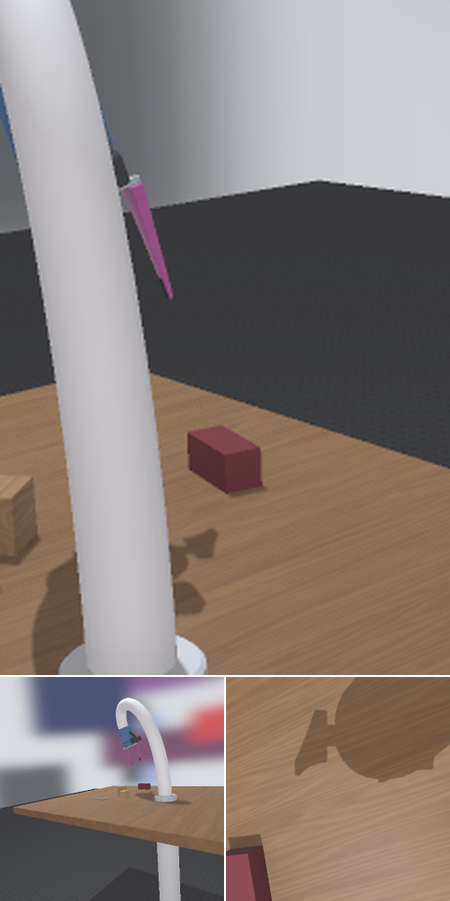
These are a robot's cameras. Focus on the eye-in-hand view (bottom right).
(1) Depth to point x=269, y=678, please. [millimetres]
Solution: 278 millimetres
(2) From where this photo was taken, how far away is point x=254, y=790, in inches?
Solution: 11.2 inches
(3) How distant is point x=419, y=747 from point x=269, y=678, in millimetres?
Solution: 144 millimetres
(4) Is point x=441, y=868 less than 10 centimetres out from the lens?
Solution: no
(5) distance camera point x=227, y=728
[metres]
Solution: 0.285 metres
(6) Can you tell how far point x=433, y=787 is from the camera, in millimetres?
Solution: 263 millimetres
